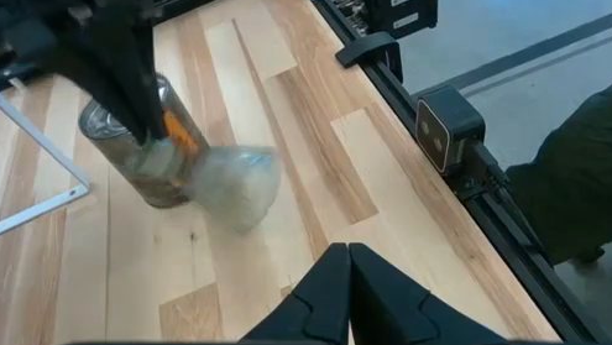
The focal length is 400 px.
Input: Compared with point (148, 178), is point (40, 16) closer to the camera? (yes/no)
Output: Yes
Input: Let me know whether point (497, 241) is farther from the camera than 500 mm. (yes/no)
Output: No
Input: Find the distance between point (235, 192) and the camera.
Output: About 298 mm
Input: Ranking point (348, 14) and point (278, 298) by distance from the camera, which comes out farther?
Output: Point (348, 14)
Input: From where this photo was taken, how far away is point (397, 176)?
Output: About 322 mm
